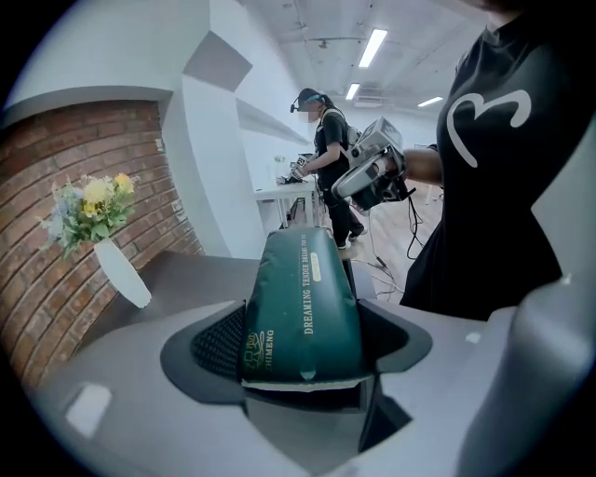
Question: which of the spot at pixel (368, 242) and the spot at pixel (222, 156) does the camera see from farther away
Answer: the spot at pixel (368, 242)

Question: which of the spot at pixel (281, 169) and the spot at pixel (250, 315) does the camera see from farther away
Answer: the spot at pixel (281, 169)

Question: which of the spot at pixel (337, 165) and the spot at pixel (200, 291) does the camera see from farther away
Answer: the spot at pixel (337, 165)

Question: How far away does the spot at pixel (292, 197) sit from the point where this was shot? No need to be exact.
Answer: about 107cm

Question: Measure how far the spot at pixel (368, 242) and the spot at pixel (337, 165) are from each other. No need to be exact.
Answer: about 121cm

